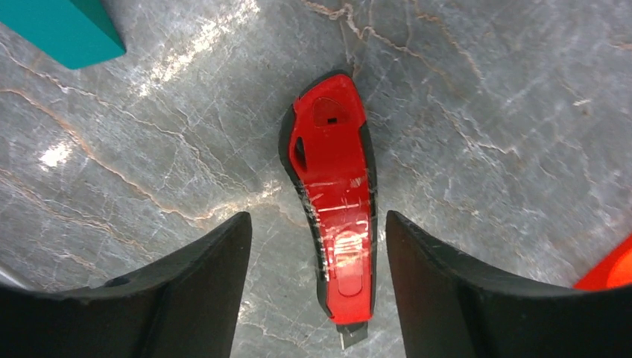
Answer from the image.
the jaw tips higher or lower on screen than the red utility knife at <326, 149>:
lower
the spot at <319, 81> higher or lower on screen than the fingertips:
higher
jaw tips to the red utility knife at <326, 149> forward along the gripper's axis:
1.3cm
